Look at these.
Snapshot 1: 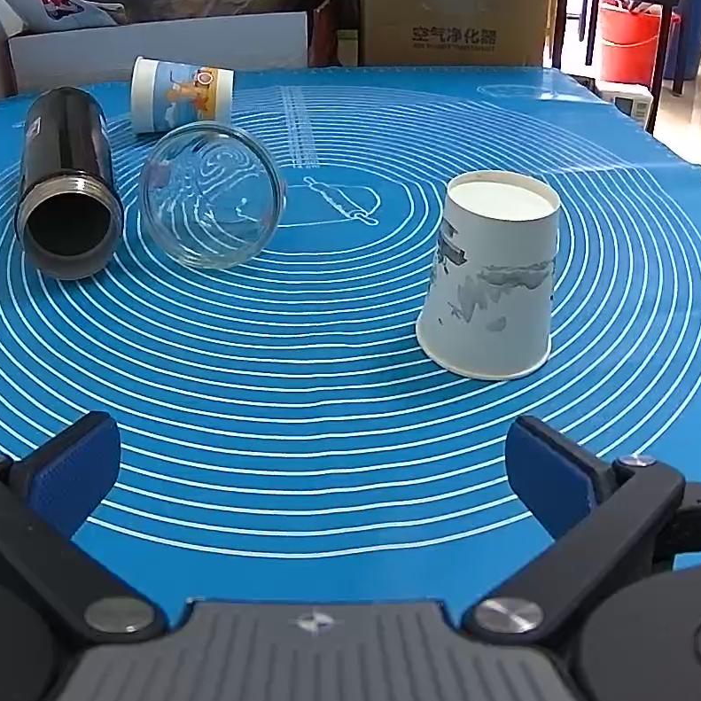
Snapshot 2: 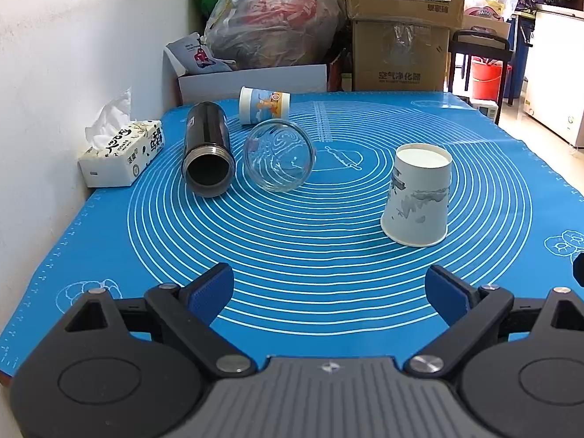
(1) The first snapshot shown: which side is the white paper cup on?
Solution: right
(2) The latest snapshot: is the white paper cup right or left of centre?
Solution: right
